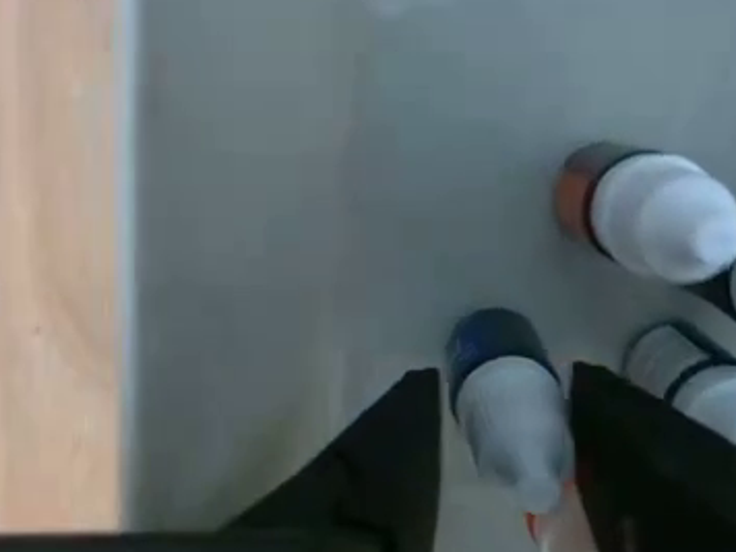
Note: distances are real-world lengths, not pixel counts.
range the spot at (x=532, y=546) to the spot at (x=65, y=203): 12 cm
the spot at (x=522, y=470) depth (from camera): 9 cm
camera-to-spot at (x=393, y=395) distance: 9 cm
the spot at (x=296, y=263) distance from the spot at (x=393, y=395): 5 cm
